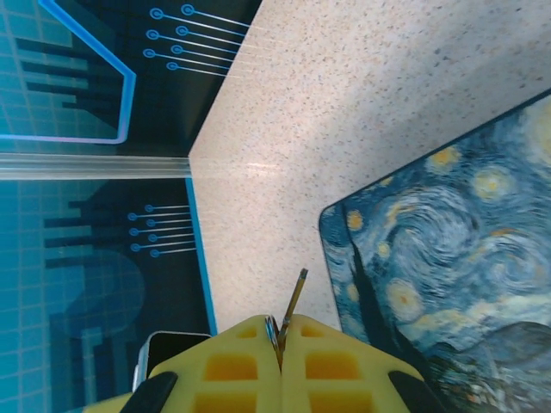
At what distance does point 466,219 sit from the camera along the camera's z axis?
14.9cm

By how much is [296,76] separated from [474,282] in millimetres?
316

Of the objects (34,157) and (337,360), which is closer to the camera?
(337,360)

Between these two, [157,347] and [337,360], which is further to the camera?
[157,347]

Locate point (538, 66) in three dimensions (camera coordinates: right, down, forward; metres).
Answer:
(0.146, -0.080, 0.186)

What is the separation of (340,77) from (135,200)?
0.612 m

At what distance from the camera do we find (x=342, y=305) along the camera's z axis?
0.744 ft

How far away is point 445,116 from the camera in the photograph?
9.22 inches

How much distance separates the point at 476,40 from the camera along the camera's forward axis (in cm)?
21.3

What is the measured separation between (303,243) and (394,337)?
0.701 ft

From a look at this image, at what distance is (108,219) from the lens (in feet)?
2.436

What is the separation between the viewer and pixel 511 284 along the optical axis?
13.4 cm

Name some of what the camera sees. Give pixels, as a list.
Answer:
- key (293, 300)

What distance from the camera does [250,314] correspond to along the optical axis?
1.754 ft

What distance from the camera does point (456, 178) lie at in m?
0.152

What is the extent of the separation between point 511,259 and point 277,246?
1.089 ft

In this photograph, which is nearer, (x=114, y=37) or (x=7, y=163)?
(x=114, y=37)

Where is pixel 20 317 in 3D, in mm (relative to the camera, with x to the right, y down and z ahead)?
(-473, 198, 615)
